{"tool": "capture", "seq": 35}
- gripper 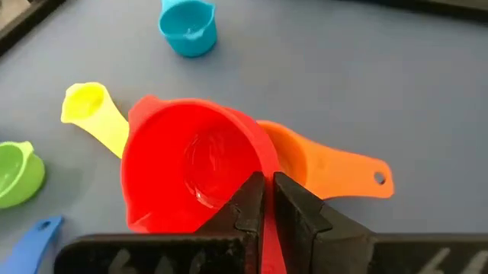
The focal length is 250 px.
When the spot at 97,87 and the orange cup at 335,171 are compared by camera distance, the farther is the spot at 97,87.
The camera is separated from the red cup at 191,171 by 151 mm.
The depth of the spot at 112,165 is 266 mm.
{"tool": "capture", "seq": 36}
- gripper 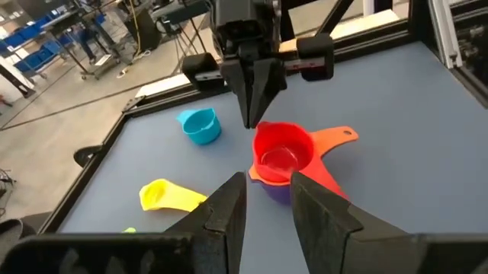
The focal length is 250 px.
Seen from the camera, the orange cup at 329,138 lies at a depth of 314 mm.
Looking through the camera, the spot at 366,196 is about 298 mm away.
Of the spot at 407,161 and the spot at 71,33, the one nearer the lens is the spot at 407,161.
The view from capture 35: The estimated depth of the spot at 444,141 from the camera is 231 mm.
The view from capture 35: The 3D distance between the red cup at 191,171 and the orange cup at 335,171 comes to 101 mm.
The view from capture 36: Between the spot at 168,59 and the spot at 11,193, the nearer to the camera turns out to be the spot at 11,193.
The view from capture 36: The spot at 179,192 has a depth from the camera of 397 mm.
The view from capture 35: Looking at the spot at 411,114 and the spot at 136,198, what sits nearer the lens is the spot at 136,198.
